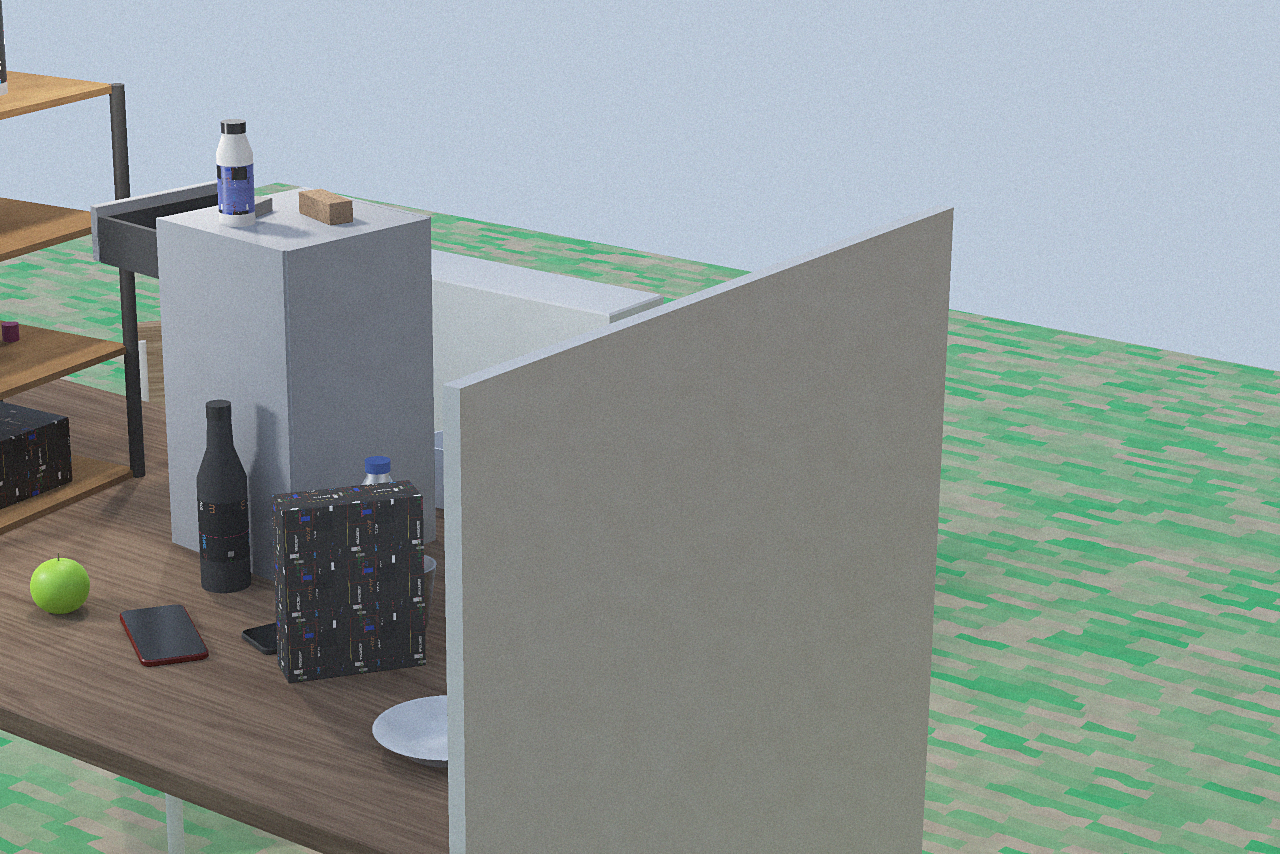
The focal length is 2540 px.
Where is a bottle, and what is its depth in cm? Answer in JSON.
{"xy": [222, 507], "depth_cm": 303.7}
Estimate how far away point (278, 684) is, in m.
2.818
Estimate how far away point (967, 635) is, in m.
5.348
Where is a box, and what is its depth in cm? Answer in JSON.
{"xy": [326, 206], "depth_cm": 307.3}
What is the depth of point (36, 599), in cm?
298.3
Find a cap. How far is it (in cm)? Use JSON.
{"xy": [10, 331], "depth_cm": 341.7}
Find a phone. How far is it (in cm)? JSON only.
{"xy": [163, 635], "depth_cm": 292.5}
